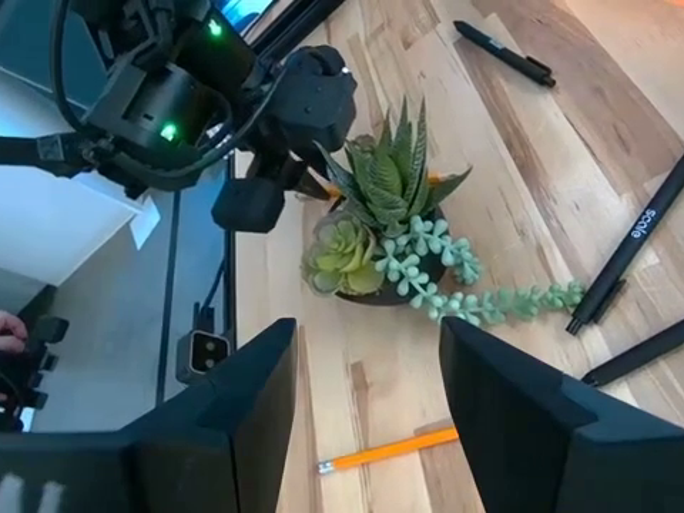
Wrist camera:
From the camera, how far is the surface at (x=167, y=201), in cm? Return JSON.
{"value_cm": 287.7}
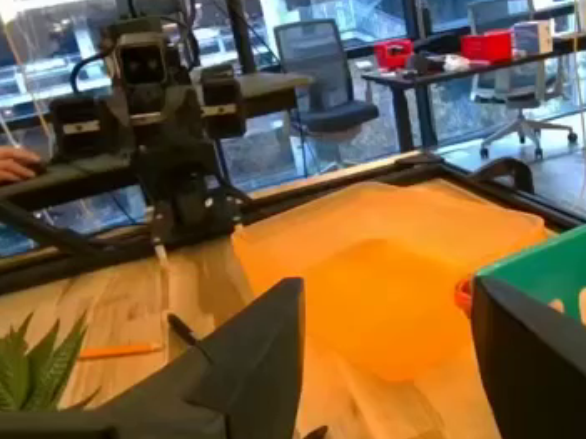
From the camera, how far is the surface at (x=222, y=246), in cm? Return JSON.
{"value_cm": 72.1}
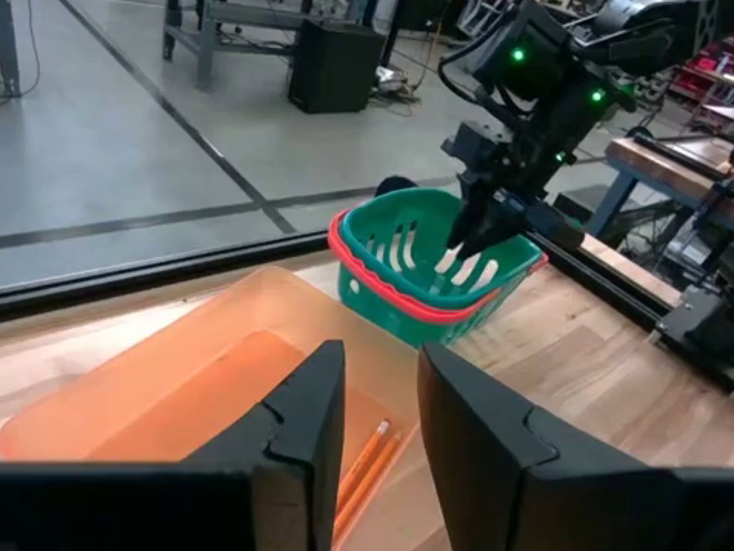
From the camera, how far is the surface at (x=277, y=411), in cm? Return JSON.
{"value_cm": 7.2}
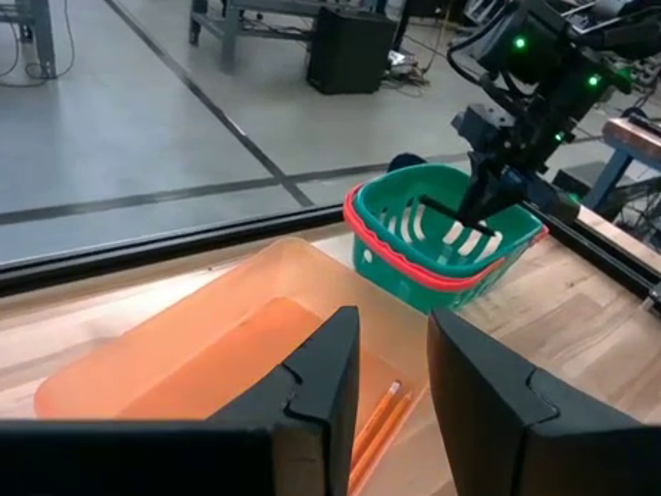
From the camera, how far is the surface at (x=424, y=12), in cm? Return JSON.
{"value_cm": 531.9}
